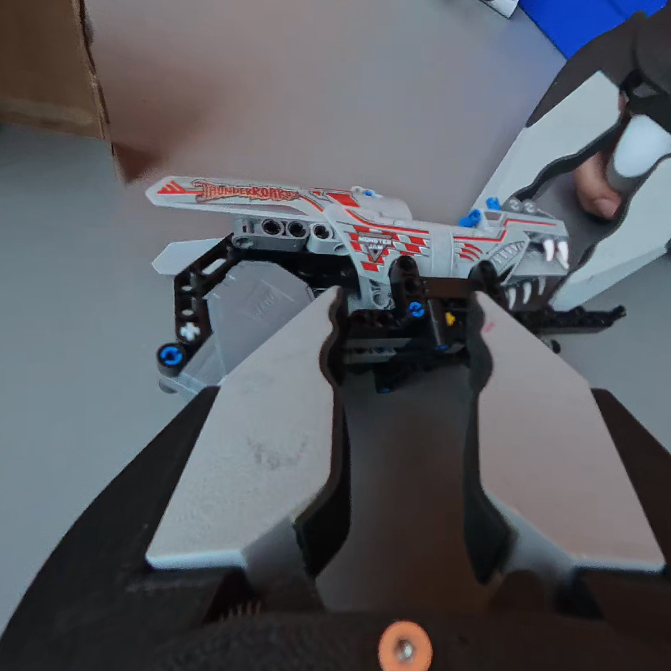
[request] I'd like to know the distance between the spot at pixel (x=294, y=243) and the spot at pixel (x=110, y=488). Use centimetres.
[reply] 9 centimetres
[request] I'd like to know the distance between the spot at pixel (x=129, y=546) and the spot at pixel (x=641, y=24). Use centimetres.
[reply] 27 centimetres
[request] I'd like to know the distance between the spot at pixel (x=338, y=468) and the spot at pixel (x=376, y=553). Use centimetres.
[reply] 10 centimetres
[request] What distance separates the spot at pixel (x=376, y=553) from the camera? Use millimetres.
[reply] 162 millimetres
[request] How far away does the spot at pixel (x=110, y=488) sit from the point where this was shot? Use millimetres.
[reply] 80 millimetres
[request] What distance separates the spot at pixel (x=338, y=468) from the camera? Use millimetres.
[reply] 77 millimetres
